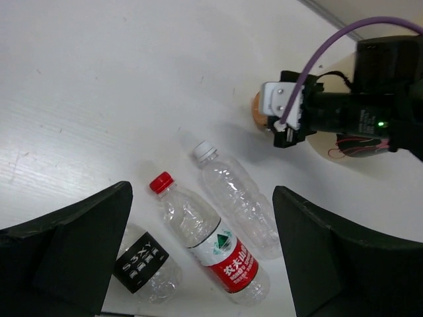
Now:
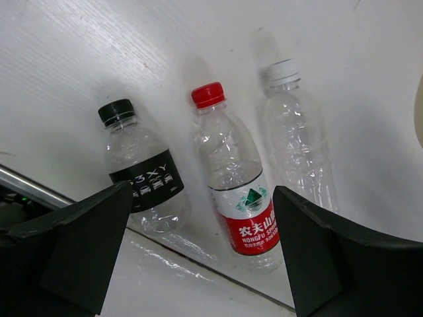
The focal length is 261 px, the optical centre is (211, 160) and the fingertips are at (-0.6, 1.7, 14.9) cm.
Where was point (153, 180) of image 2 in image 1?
[144, 256]
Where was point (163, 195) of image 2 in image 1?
[156, 263]
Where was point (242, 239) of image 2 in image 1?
[230, 277]
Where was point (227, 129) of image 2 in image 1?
[183, 201]
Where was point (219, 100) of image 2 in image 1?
[170, 182]
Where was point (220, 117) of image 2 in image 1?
[175, 194]
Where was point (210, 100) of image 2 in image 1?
[164, 184]
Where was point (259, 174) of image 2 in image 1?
[219, 221]
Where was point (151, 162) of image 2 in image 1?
[138, 243]
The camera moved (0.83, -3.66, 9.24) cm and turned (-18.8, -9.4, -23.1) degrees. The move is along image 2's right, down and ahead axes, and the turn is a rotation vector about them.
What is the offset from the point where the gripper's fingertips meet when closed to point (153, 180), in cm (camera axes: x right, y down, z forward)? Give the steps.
In image 1: (144, 256)
Lens distortion: small
Corrected for the turn = (144, 256) rotated by (18.8, 9.4, 23.1) degrees = (176, 144)
Parallax in y = 144 - 180 = -36 px
Pixels from centre = 144 - 160 = -16 px
Depth = (focal length * move down - pixels from centre * move ahead) / parallax = (261 * (-3.66) - (-16) * 9.24) / (-36) = (-955.26 - (-147.84)) / (-36) = -807.42 / (-36) = 22.4 cm
Right of the camera = (x - centre x) * depth / focal length = (153 - 211) * 22.4 / 261 = -5.0 cm
Down from the camera = (y - centre y) * depth / focal length = (180 - 160) * 22.4 / 261 = 1.7 cm
Offset = (right, down, depth) - fingertips = (-5.0, 1.7, 22.4) - (-0.6, 1.7, 14.9) = (-4.4, 0.0, 7.5) cm
Between the fingers? no
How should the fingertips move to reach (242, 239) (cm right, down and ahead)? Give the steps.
In image 1: (230, 277)
Lens distortion: small
Corrected for the turn = (230, 277) rotated by (18.8, 9.4, 23.1) degrees = (242, 194)
Parallax in y = 194 - 239 = -45 px
Pixels from centre = 194 - 160 = 34 px
Depth = (focal length * move down - pixels from centre * move ahead) / parallax = (261 * (-3.66) - 34 * 9.24) / (-45) = (-955.26 - 314.16) / (-45) = -1269.42 / (-45) = 28.2 cm
Right of the camera = (x - centre x) * depth / focal length = (242 - 211) * 28.2 / 261 = 3.3 cm
Down from the camera = (y - centre y) * depth / focal length = (239 - 160) * 28.2 / 261 = 8.5 cm
Offset = (right, down, depth) - fingertips = (3.3, 8.5, 28.2) - (-0.6, 1.7, 14.9) = (3.9, 6.8, 13.3) cm
Between the fingers? no
